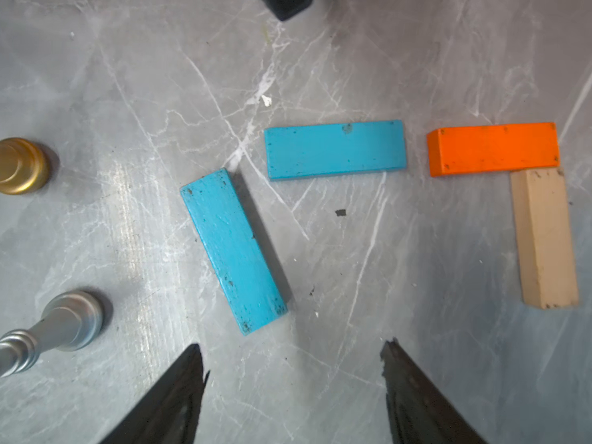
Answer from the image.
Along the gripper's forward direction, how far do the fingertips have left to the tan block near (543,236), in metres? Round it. 0.09
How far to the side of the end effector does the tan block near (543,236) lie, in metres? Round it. 0.17 right
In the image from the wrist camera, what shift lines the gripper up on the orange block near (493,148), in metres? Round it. 0.13 right, then 0.04 up
